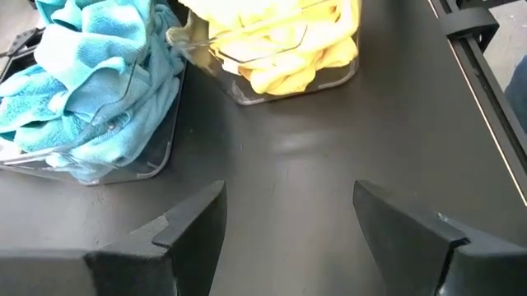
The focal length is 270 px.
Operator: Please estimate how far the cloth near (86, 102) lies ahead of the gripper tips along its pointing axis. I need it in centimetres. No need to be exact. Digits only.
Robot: 13
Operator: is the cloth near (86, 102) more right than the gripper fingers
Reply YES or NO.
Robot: NO
